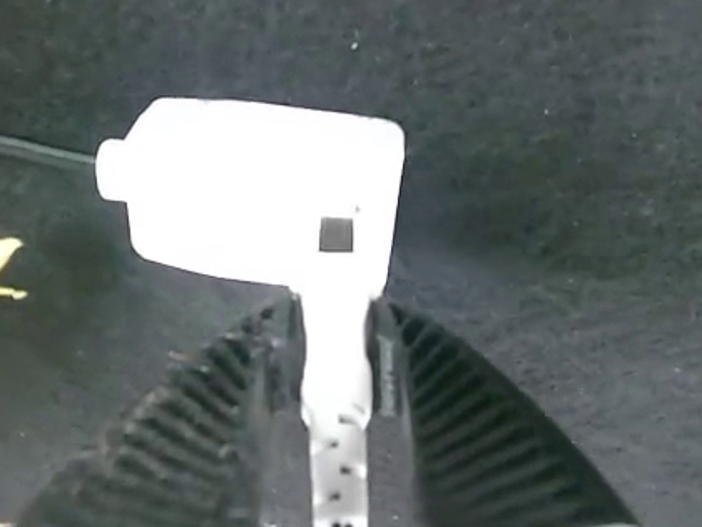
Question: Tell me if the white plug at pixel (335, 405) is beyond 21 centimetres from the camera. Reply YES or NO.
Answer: NO

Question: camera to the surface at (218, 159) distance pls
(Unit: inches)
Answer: About 5.4 inches from the camera.

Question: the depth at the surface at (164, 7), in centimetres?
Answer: I'd estimate 13.2 centimetres.

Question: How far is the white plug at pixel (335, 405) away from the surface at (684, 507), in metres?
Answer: It's about 0.124 metres.

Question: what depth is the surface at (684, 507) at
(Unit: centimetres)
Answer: Somewhere near 19.8 centimetres.

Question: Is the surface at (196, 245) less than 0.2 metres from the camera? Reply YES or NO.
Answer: YES

